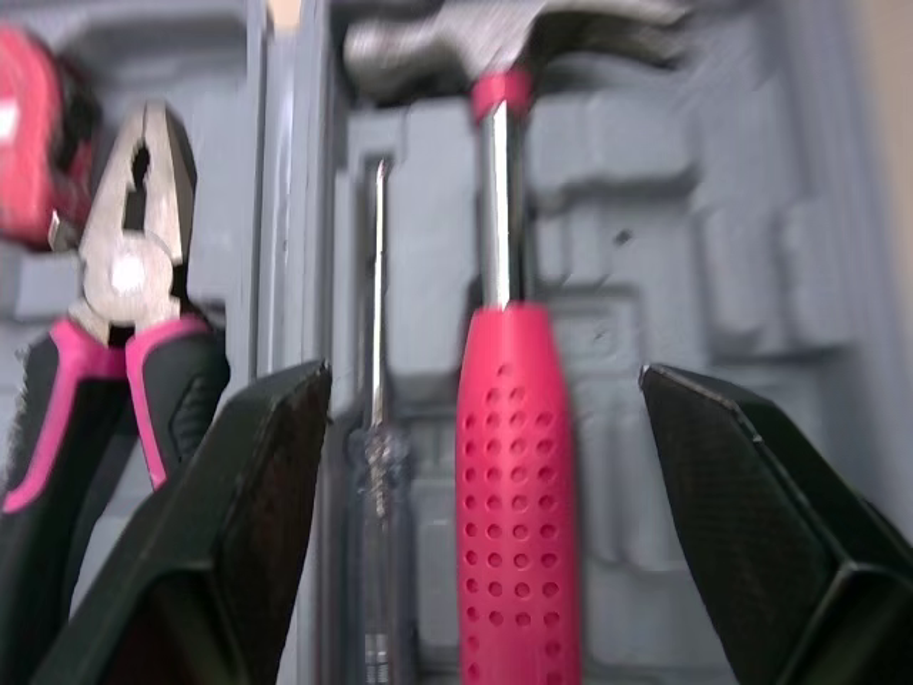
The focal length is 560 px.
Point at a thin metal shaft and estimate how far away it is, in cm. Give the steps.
Pixel: (502, 239)
Endpoints: (499, 104), (505, 306)
Size in pixels = sqrt((505 - 499)**2 + (306 - 104)**2) = 202 px
Real size ~ 4.5 cm
Depth = focal length * real size / size in pixels = 560 * 4.5 / 202 = 12.5 cm
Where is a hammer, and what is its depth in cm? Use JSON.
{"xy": [515, 443], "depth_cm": 10.7}
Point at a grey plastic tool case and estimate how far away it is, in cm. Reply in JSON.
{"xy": [715, 231], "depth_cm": 11.9}
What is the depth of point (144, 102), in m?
0.136
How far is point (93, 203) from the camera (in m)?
0.145
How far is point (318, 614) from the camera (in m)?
0.110
